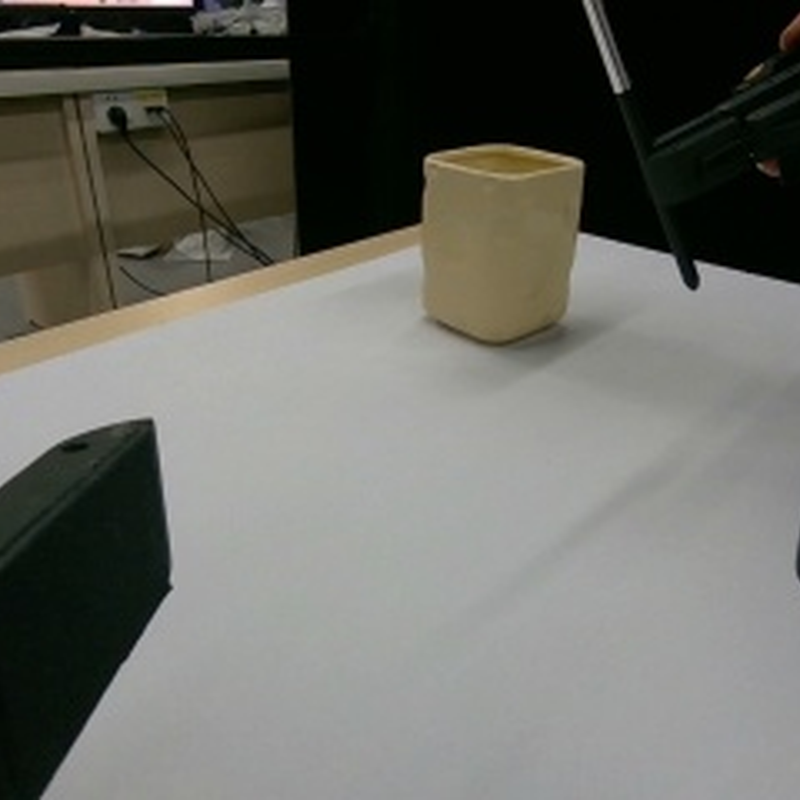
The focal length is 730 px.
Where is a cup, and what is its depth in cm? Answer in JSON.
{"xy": [501, 195], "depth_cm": 42.8}
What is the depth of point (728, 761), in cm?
22.2
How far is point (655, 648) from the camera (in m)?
0.260
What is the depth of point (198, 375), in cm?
42.9
